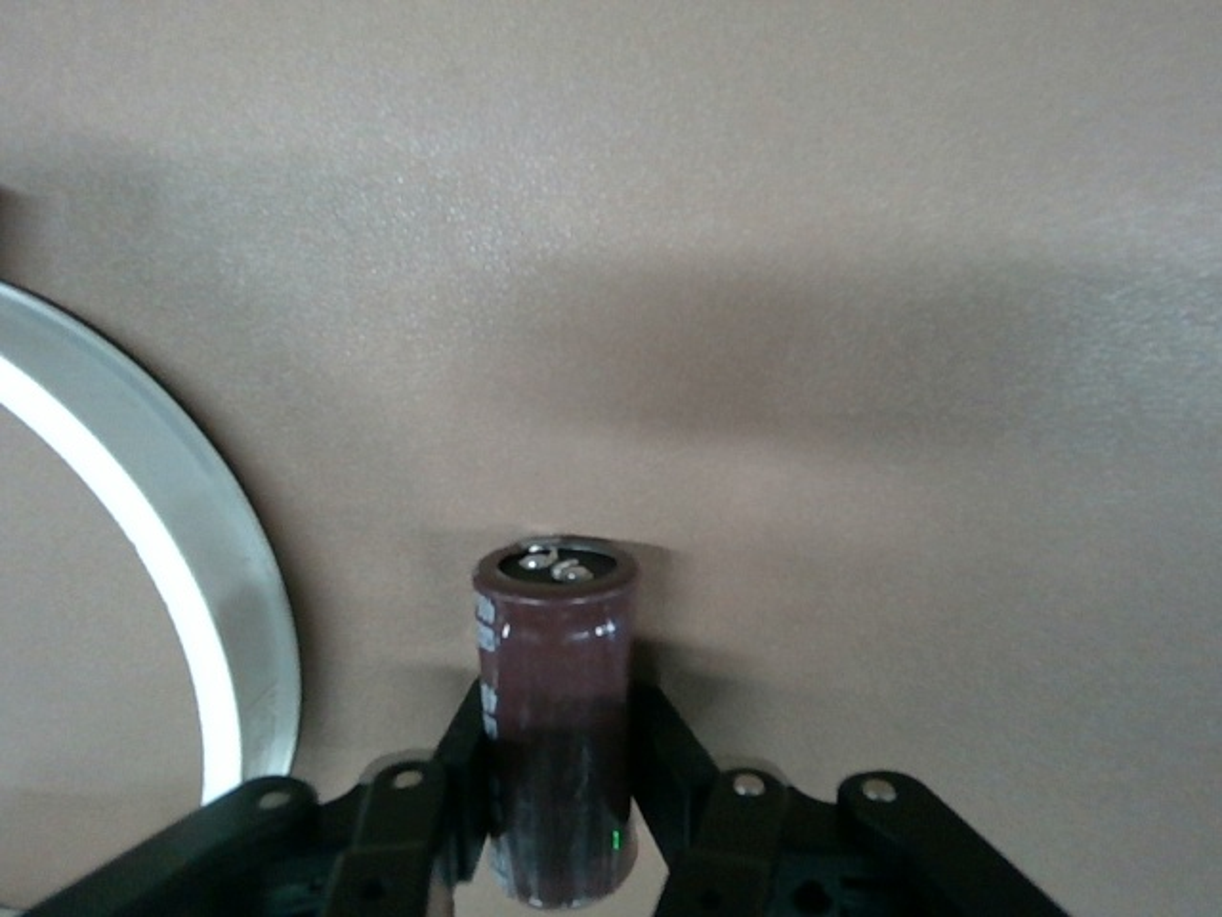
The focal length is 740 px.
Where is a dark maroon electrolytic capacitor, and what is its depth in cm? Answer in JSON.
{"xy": [554, 728], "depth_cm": 12.5}
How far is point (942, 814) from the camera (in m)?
0.104
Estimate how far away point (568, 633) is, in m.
0.121
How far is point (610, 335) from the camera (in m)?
0.135
